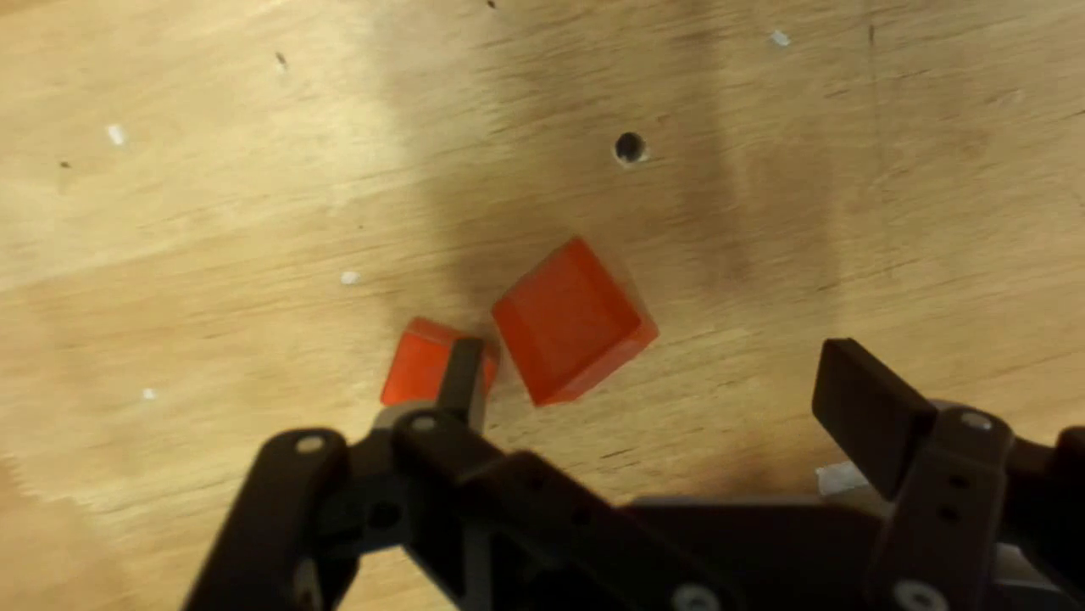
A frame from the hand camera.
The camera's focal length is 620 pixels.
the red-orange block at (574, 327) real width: 4.0 cm
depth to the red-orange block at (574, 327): 18.8 cm
